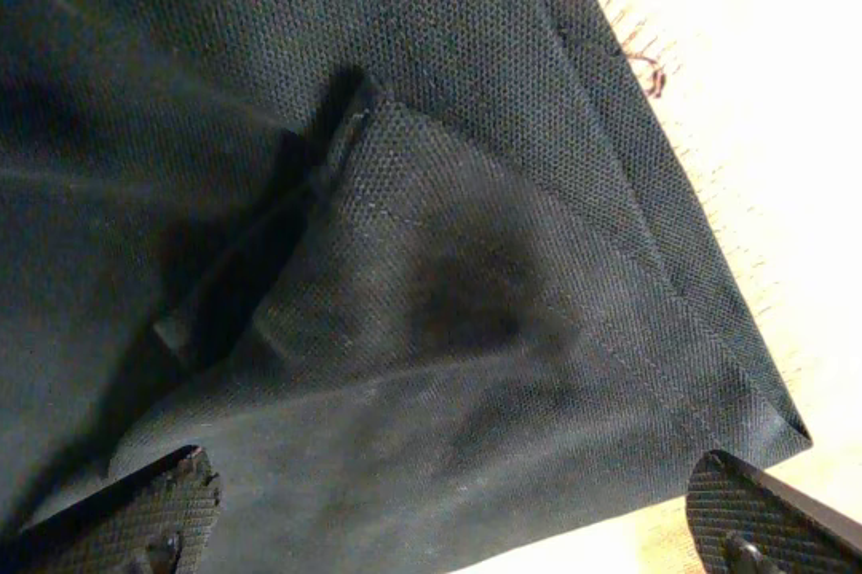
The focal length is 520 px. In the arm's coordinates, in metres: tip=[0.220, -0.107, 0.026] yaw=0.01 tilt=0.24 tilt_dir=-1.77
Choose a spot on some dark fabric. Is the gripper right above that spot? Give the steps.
Dark fabric: at (380, 169)
Where the gripper would land: (458, 363)
Error right in the picture: about -0.014 m
Error up in the picture: about 0.047 m
Picture right, in the arm's axes = (cos(yaw), sin(yaw)) = (cos(0.01), sin(0.01)) = (1.000, 0.010)
Picture up, in the arm's axes = (-sin(yaw), cos(yaw)) = (-0.010, 1.000)
Move = error right * picture right + error up * picture up = -0.014 * (1.000, 0.010) + 0.047 * (-0.010, 1.000) = (-0.014, 0.047) m
Target = tip + move = (0.220, -0.107) + (-0.014, 0.047) = (0.206, -0.060) m
Length of the move = sqrt((-0.014)^2 + 0.047^2) = 0.049 m
Lined up (within 0.02 m)? 0.049 >= 0.02, so no
